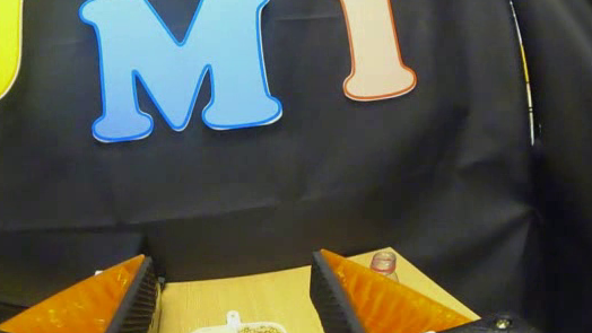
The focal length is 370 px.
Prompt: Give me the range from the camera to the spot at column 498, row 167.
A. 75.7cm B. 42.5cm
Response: A

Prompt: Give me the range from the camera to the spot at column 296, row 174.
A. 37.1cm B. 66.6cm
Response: B

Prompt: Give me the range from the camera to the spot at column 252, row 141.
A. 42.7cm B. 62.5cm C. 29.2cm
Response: B

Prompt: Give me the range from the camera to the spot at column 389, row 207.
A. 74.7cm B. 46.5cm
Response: A

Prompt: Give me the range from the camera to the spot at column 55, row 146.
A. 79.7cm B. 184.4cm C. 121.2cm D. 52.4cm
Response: D

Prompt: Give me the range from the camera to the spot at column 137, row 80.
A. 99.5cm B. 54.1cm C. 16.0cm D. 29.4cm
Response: B

